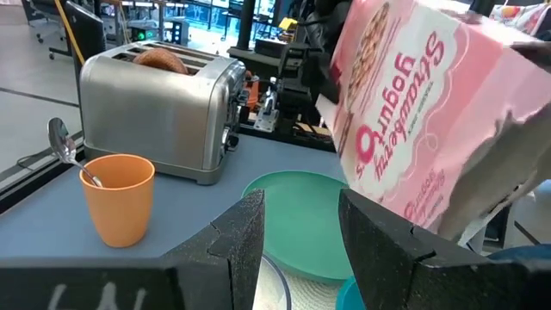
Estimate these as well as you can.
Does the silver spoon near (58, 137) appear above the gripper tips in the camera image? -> yes
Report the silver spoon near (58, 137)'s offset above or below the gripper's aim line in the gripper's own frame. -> down: 24mm
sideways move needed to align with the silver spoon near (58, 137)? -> left: 242mm
